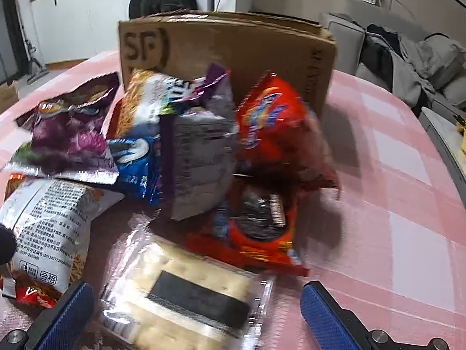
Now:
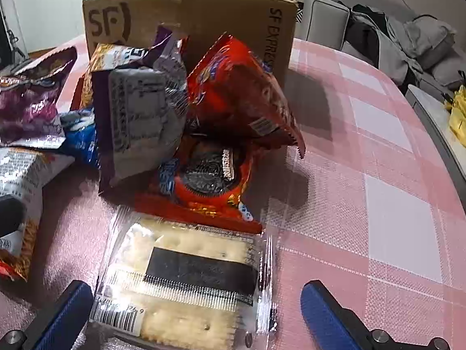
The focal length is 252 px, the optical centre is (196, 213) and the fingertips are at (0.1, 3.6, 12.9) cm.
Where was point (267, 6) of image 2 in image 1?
[309, 46]
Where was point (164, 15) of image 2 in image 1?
[203, 45]
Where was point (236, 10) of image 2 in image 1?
[277, 47]
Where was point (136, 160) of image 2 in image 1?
[194, 205]
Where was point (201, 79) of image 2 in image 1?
[254, 124]
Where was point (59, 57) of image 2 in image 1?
[98, 82]
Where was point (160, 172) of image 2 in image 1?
[214, 215]
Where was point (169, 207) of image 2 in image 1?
[220, 248]
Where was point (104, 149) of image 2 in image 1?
[166, 193]
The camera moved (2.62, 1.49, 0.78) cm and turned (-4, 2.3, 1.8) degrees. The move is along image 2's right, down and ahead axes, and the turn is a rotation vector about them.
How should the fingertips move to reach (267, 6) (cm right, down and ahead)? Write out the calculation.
Same point in image 1: (309, 46)
Lens distortion: too large to triangulate
Depth ≈ 15.1 cm
Right of the camera ≈ 5.9 cm
Down from the camera ≈ -17.3 cm
Offset = (right, down, depth) − fingertips = (5.9, -17.3, 15.1) − (0.1, 3.6, 12.9) = (5.8, -20.9, 2.2) cm
Between the fingers? no
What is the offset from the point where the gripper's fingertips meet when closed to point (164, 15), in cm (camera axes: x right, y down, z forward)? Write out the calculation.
Same point in image 1: (203, 45)
Lens distortion: too large to triangulate
Depth ≈ 18.4 cm
Right of the camera ≈ -3.1 cm
Down from the camera ≈ -18.9 cm
Offset = (right, down, depth) − fingertips = (-3.1, -18.9, 18.4) − (0.1, 3.6, 12.9) = (-3.2, -22.5, 5.5) cm
Between the fingers? no
